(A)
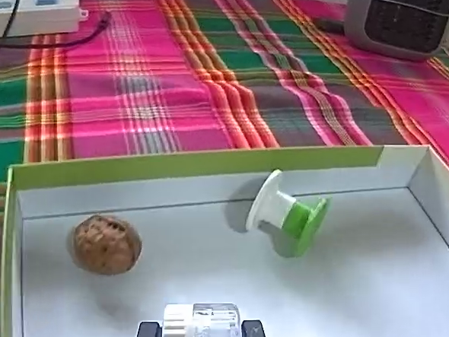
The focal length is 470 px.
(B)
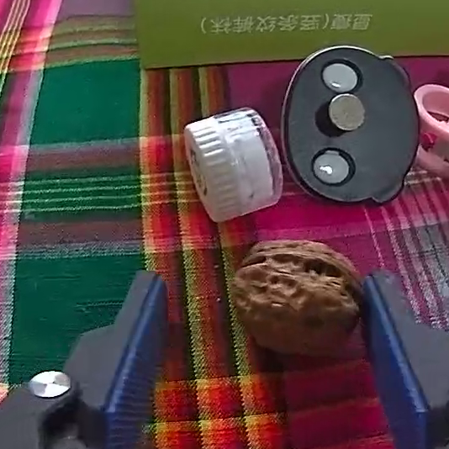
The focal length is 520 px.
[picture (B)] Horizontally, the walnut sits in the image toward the right.
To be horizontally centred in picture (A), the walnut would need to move right.
